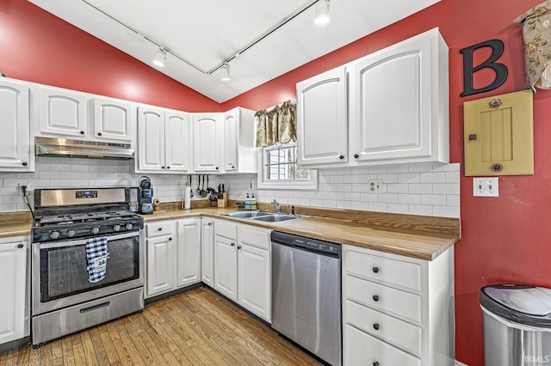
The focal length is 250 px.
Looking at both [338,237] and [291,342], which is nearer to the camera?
[338,237]

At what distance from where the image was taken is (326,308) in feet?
5.82

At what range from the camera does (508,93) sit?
1.57 metres

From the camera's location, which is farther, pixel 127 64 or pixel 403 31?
pixel 127 64

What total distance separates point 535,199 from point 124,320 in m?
3.38

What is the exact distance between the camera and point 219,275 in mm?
2828

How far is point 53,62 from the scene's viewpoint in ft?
8.95

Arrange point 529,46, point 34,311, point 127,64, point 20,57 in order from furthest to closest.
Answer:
point 127,64 > point 20,57 > point 34,311 > point 529,46

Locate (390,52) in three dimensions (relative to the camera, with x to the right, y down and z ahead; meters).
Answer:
(0.80, -0.90, 1.75)

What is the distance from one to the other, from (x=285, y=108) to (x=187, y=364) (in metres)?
2.52

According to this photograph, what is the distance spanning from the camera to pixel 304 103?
234 cm

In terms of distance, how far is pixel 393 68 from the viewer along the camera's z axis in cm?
175

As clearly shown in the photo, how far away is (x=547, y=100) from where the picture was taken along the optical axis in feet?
4.76

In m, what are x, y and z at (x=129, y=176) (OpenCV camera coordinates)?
(-1.83, -0.08, 3.19)

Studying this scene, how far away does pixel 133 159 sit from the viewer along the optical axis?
3027 mm

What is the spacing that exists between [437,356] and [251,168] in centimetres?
260

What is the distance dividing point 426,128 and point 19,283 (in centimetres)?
327

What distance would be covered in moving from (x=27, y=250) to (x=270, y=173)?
2.47m

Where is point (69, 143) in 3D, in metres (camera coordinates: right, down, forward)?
(-2.02, -0.38, 2.49)

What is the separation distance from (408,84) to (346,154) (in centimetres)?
64

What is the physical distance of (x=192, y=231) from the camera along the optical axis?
302 cm

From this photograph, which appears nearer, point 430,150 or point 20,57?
point 430,150

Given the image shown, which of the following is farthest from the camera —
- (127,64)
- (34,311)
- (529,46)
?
(127,64)
